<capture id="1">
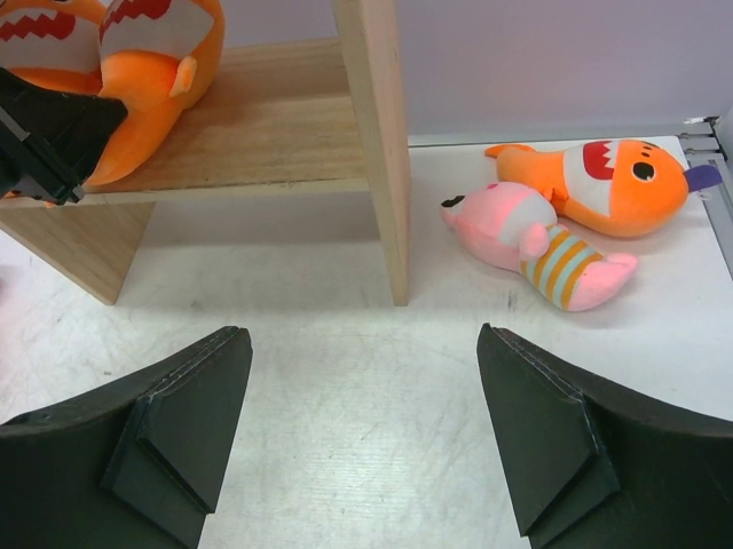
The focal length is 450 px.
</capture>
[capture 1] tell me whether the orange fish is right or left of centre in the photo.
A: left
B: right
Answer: B
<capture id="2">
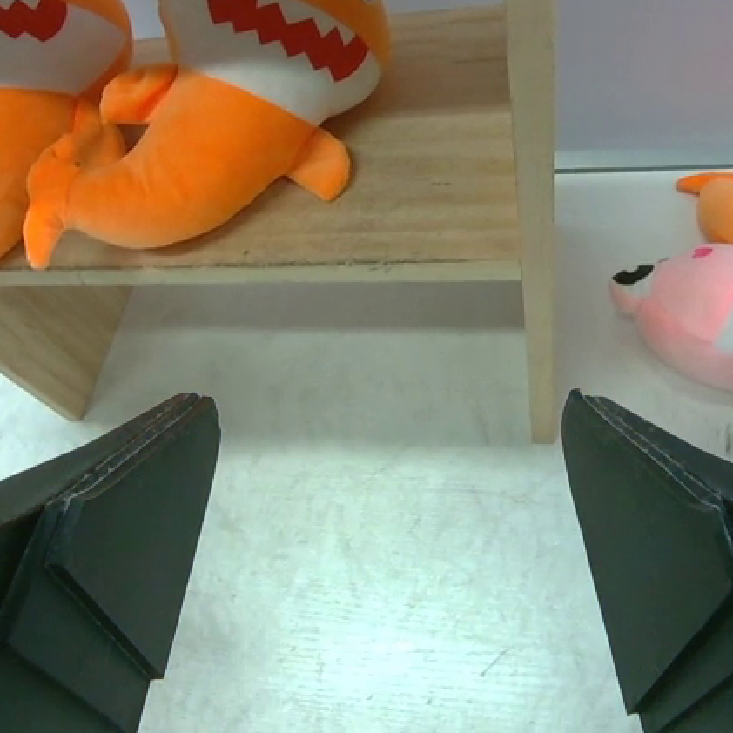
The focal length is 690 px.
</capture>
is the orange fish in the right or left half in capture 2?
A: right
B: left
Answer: B
